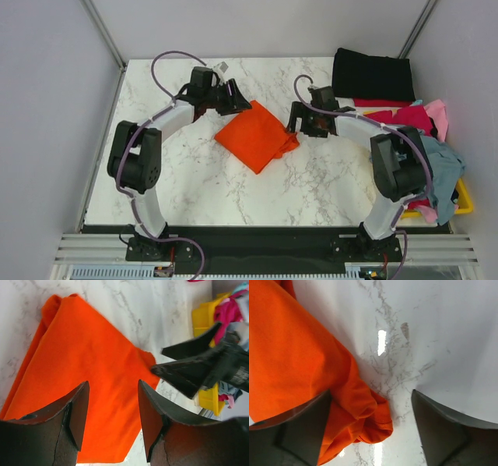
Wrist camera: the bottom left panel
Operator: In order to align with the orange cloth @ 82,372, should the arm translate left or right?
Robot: Left.
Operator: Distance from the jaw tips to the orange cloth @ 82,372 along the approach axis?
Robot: Roughly 4.5 centimetres.
